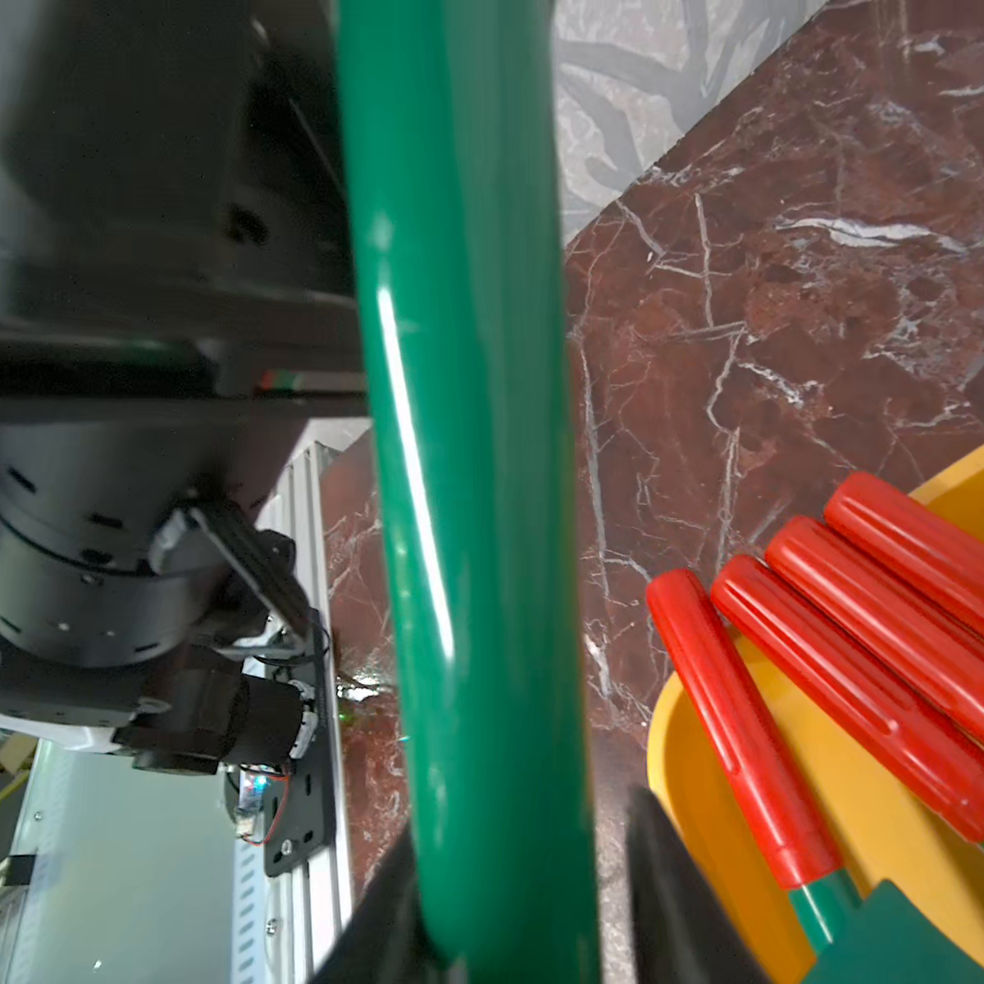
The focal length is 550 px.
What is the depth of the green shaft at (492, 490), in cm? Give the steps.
True size ≈ 1.9 cm
Edge pixels: (379, 496), (573, 486)
Size in pixels = √((573 − 379)² + (496 − 486)²) = 194 px
Depth = focal length × true size / size in pixels = 550 × 1.9 / 194 = 5.4 cm
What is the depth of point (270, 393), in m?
0.085
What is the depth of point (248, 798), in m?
0.473
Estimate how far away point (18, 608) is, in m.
0.123
